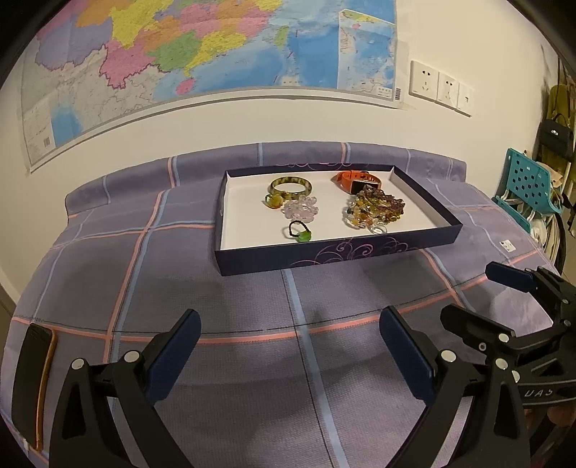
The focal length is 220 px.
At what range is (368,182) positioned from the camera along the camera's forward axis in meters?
0.301

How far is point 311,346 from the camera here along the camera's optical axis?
152mm

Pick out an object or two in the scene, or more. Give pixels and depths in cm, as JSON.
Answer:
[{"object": "purple plaid cloth", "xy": [216, 296], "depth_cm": 18.3}]

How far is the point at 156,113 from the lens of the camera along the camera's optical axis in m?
0.298

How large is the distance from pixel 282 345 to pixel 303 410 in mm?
52

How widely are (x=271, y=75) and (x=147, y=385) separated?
0.433m

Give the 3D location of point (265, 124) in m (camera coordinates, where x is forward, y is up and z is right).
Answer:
(0.364, 0.233, -0.043)

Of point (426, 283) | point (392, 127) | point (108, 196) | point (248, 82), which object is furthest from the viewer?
point (392, 127)

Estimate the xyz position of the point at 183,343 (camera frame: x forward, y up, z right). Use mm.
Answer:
(85, -43, -48)

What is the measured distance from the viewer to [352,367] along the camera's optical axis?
138 mm

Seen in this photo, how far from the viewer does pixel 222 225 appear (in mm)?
226

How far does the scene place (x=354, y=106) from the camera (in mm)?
362

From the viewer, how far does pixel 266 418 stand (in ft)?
0.363

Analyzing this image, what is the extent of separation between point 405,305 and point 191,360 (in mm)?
185

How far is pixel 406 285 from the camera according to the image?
19.2 cm

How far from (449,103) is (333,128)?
34.4 cm

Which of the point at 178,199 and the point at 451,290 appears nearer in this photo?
the point at 451,290

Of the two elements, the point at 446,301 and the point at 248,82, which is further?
the point at 248,82
